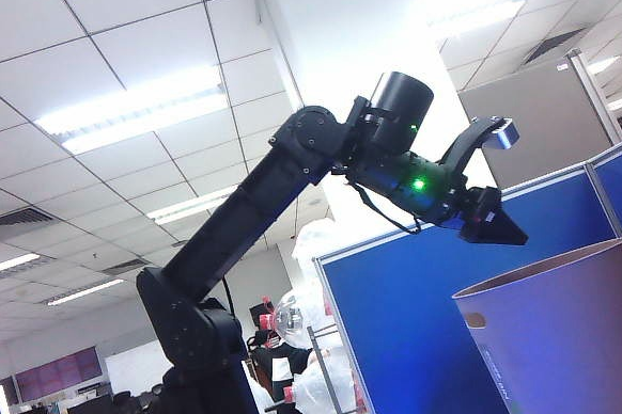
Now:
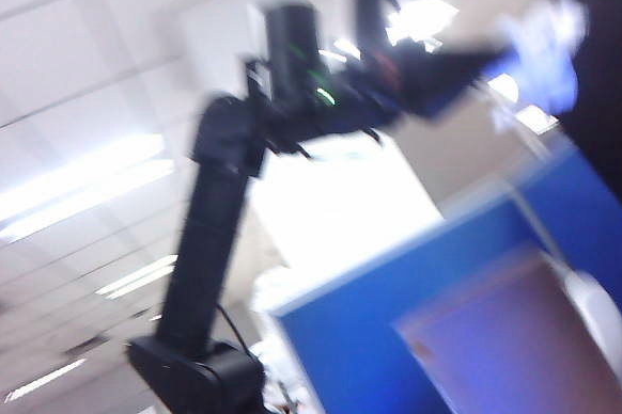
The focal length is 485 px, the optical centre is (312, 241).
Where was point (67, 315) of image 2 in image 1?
[112, 235]
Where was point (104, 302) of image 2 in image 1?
[147, 228]
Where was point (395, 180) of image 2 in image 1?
hidden
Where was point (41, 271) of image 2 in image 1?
[92, 189]
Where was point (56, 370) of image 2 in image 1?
[96, 286]
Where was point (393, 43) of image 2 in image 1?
moved
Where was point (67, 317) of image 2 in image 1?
[112, 237]
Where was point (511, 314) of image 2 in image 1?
[581, 295]
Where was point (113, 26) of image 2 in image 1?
out of view
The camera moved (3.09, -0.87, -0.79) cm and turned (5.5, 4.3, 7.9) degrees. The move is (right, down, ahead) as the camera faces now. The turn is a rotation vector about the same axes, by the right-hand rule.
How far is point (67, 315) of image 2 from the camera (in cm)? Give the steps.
Same point in image 1: (112, 235)
Lens distortion: small
With the camera's turn undone = (112, 235) rotated by (-5.5, -4.3, -7.9) degrees = (71, 313)
Disparity in x = 71 - 67 = 4 px, too small to triangulate
Depth by eye ≈ 464.3 cm
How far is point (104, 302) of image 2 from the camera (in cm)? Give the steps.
Same point in image 1: (147, 228)
Lens distortion: small
With the camera's turn undone = (147, 228) rotated by (-5.5, -4.3, -7.9) degrees = (108, 301)
Disparity in x = 108 - 104 = 4 px, too small to triangulate
Depth by eye ≈ 488.9 cm
